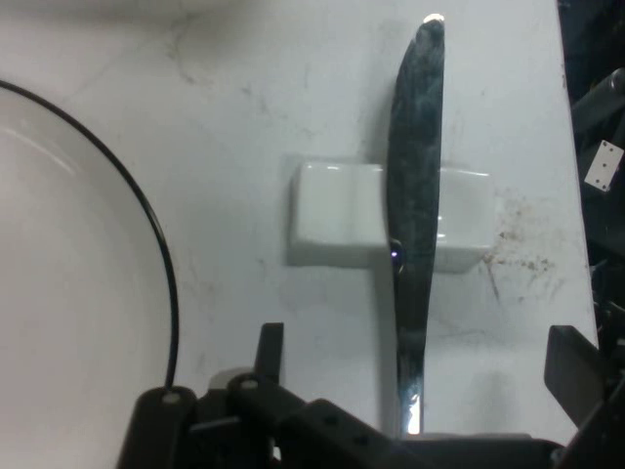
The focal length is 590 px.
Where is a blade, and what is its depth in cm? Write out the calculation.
Pixel: (413, 173)
Opposite edges: (388, 224), (436, 226)
Size in pixels = √((436 − 388)² + (226 − 224)²) = 48 px
Actual size ≈ 1.7 cm
Distance = focal length × actual size / size in pixels = 590 × 1.7 / 48 = 20.9 cm
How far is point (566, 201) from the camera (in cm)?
22.8
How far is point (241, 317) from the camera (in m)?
0.214
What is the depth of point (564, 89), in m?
0.236
